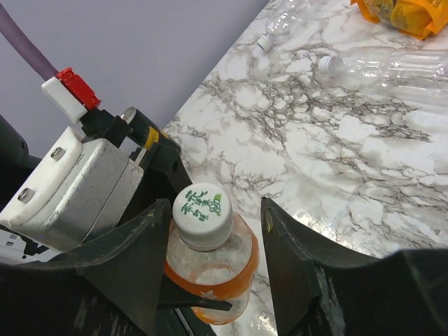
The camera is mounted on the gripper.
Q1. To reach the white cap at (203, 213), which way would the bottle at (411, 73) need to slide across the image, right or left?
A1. left

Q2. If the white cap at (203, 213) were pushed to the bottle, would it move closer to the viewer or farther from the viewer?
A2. farther

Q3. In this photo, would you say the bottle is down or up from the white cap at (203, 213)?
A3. up

